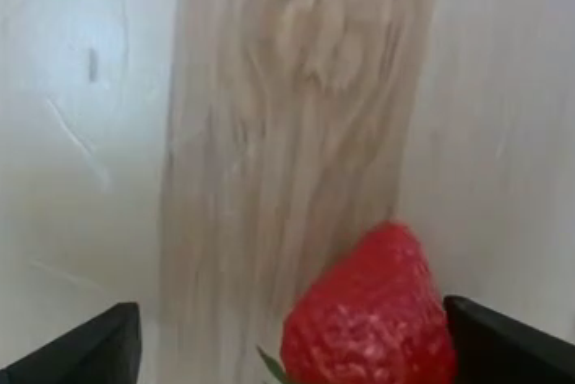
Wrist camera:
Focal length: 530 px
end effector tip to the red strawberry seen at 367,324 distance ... 2.4cm
